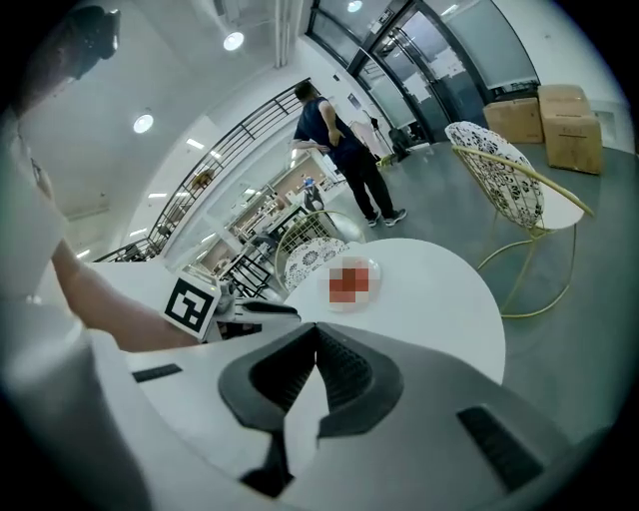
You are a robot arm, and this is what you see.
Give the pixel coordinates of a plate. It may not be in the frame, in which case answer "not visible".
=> (352, 282)
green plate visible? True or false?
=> False
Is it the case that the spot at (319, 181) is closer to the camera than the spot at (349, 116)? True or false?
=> False
